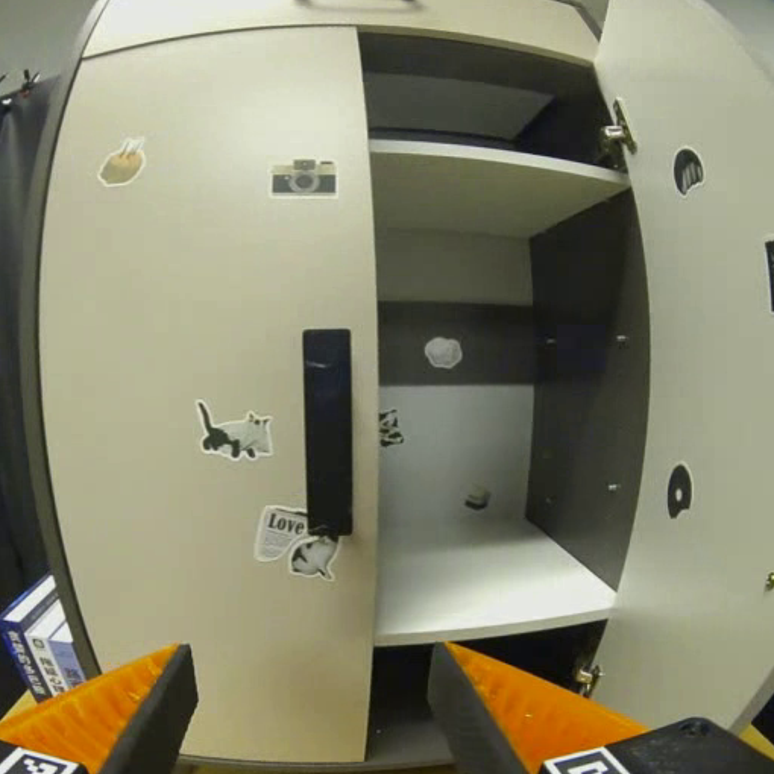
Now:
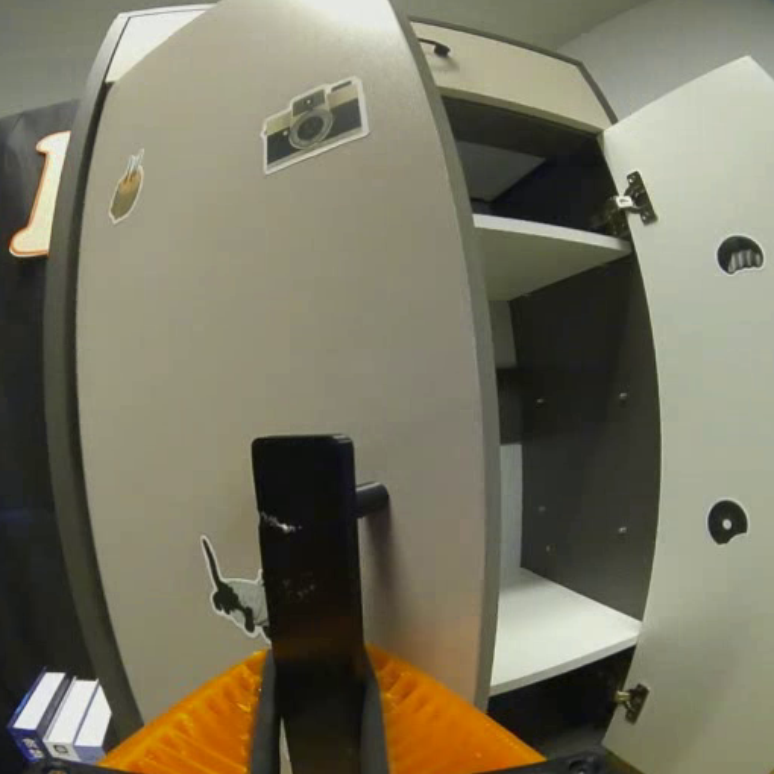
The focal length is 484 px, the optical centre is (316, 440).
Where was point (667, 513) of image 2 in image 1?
[647, 473]
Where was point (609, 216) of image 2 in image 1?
[606, 148]
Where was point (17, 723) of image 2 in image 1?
[7, 616]
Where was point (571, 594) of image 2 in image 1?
[559, 552]
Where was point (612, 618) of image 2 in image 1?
[588, 584]
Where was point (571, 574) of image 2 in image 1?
[565, 530]
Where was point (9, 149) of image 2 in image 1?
[55, 102]
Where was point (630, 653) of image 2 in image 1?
[600, 627]
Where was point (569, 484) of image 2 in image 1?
[569, 433]
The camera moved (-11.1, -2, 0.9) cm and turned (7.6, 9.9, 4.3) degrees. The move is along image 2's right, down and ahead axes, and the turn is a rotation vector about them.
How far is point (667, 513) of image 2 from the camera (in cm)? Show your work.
Match in image 1: (647, 473)
Lens distortion: too large to triangulate
Depth by eye: about 36.6 cm
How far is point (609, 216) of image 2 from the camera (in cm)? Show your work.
Match in image 1: (606, 148)
Lens distortion: too large to triangulate
Depth by eye: about 38.2 cm
